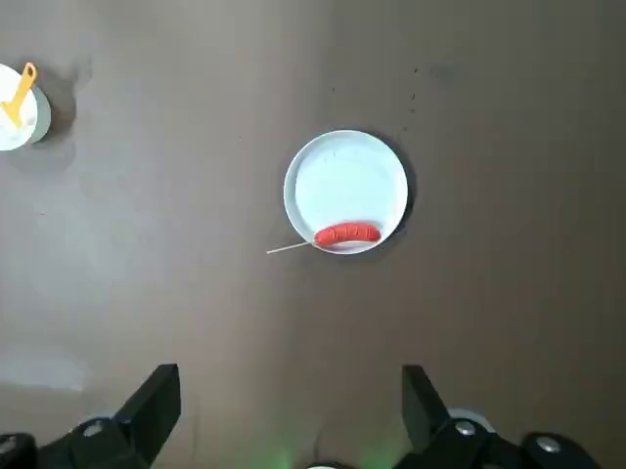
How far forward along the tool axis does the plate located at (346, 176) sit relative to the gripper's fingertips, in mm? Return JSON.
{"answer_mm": 429}
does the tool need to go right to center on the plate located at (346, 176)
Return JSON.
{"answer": true}
